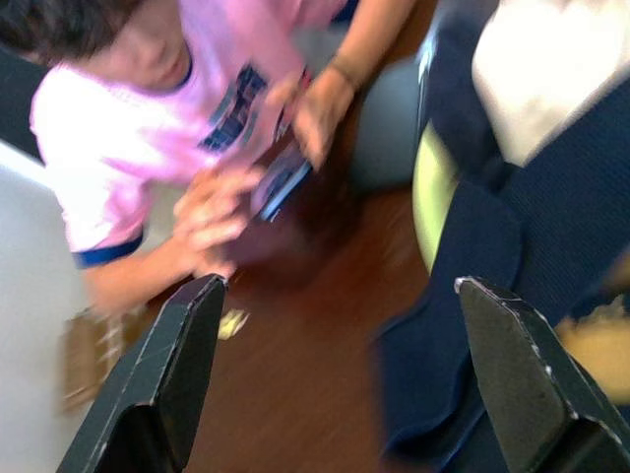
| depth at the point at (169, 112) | 0.522 m |
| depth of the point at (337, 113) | 0.457 m |
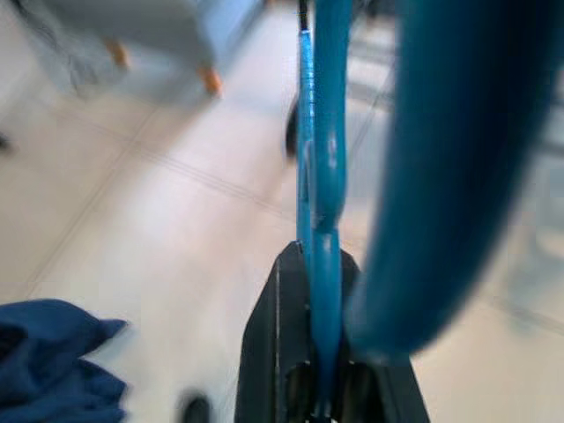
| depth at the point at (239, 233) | 0.846 m |
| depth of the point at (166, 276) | 0.822 m |
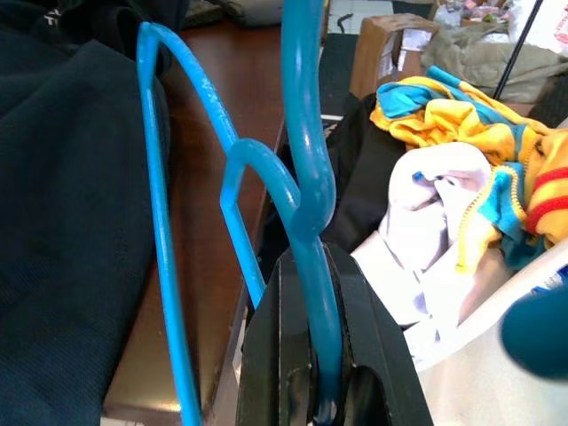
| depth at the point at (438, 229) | 0.347 m |
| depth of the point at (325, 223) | 0.067 m |
